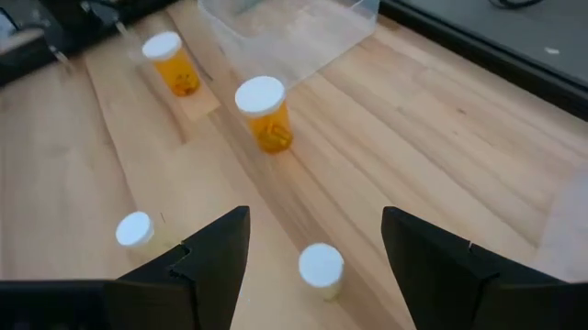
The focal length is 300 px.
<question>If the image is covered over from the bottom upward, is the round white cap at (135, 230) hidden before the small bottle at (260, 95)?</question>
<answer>yes</answer>
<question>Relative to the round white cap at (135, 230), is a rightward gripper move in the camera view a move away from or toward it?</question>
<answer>away from</answer>
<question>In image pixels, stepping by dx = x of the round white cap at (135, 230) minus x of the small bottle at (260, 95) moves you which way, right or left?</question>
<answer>left</answer>
